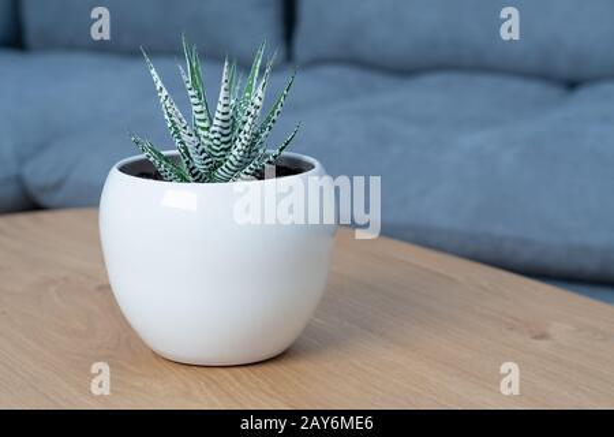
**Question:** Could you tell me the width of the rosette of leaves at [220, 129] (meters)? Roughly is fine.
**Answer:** 0.09 m

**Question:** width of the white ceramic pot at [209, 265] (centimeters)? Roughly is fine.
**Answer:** 12 cm

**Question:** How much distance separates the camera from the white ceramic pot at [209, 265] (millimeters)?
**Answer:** 790 mm

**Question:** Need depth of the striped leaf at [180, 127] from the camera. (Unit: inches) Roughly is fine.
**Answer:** 32 in

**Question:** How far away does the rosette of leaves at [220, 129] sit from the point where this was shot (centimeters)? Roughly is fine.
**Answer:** 80 cm

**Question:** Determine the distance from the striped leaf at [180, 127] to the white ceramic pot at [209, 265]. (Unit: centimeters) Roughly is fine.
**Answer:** 7 cm

